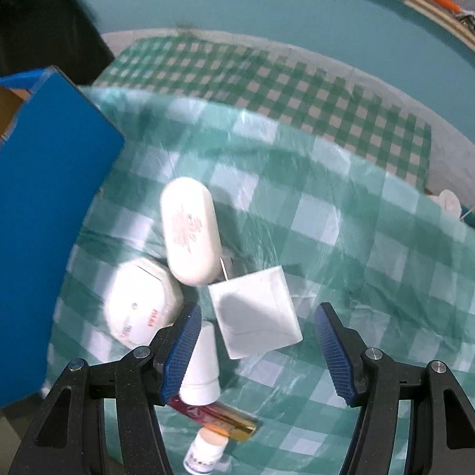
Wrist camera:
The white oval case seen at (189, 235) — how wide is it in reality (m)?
0.037 metres
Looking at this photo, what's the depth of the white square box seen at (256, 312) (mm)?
138 millimetres
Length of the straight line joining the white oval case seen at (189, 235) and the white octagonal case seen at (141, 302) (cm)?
5.9 centimetres
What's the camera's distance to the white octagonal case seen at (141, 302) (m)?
0.147 metres
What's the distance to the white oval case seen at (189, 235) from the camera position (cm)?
14.5 centimetres
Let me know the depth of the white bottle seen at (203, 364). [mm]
135 millimetres
